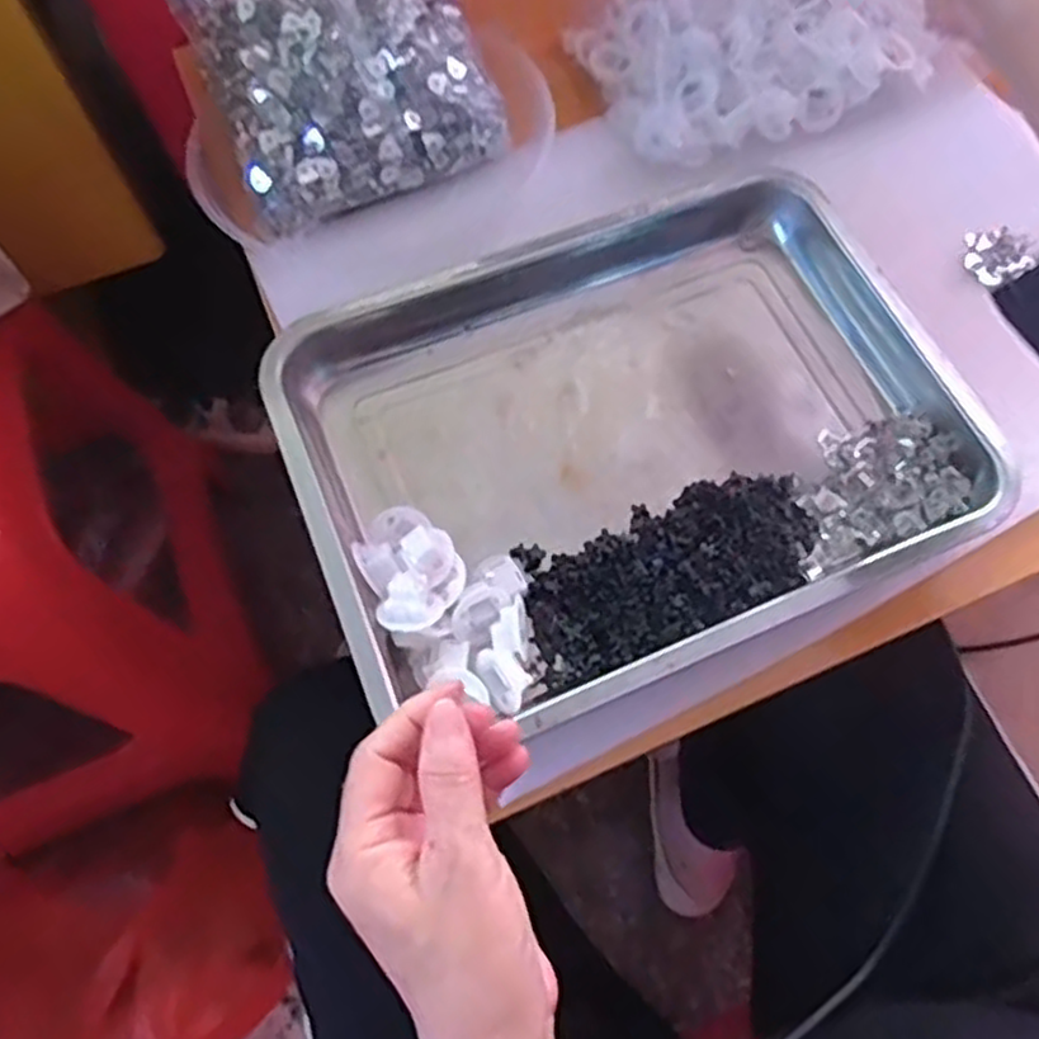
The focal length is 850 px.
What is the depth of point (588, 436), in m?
0.468
